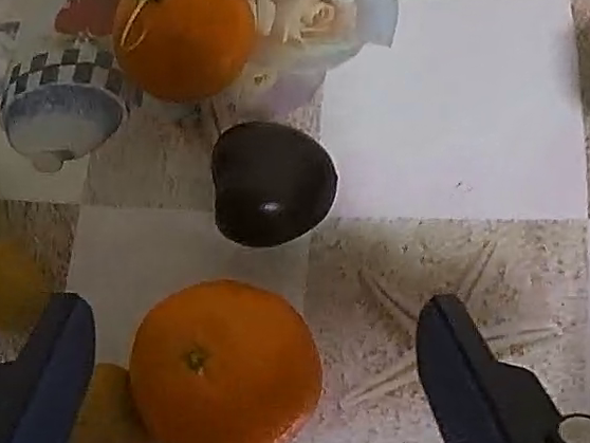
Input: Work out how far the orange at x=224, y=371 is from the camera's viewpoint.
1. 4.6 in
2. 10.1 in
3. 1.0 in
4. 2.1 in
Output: 1
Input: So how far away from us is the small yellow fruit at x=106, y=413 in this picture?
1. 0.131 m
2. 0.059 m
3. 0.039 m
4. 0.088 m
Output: 1
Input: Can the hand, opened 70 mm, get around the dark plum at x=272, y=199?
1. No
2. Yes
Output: 2
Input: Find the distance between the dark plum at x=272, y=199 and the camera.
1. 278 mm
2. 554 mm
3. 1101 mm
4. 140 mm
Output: 4
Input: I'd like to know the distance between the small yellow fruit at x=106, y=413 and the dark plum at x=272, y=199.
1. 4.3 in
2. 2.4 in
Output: 2
